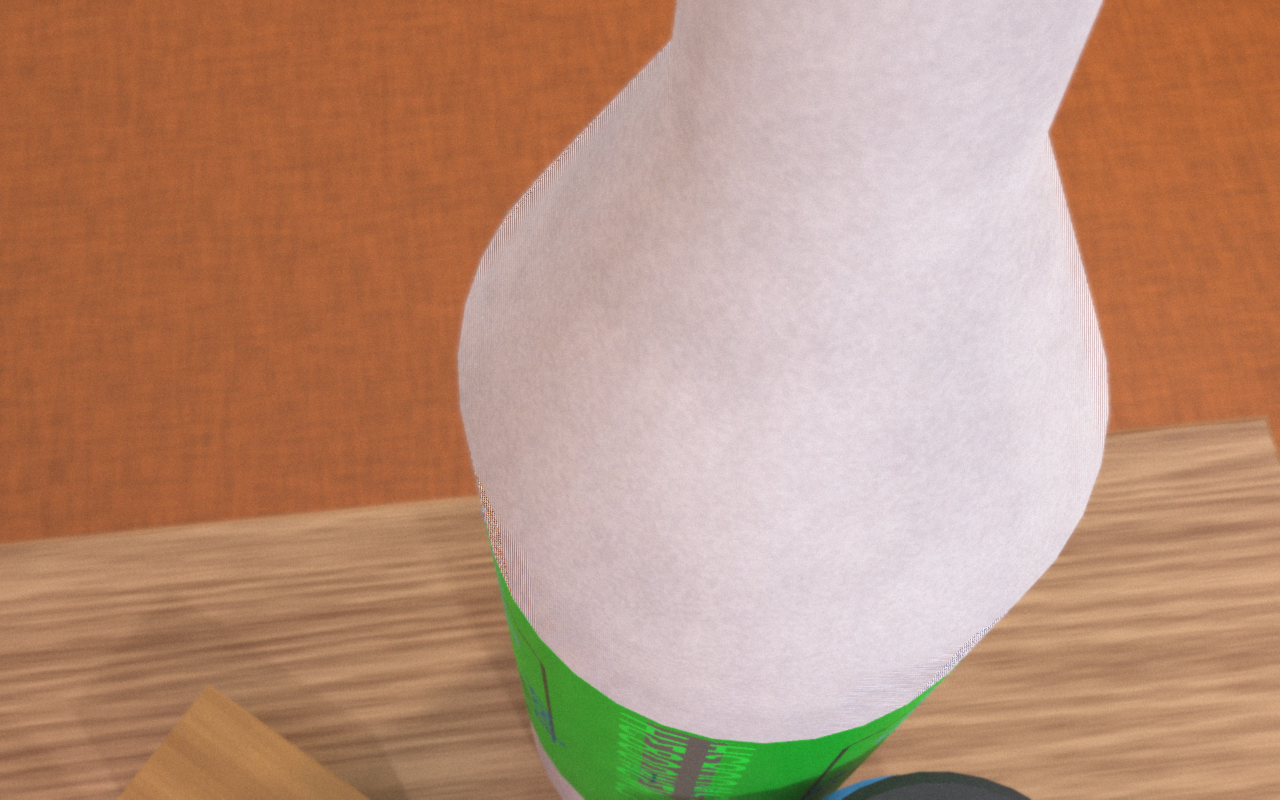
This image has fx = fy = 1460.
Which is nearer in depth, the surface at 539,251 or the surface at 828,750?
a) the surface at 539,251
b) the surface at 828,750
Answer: a)
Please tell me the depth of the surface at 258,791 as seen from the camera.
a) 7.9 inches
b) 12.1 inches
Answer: b)
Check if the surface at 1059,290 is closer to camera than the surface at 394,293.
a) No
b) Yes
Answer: b)
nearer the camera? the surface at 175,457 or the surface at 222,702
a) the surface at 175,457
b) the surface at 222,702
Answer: b)
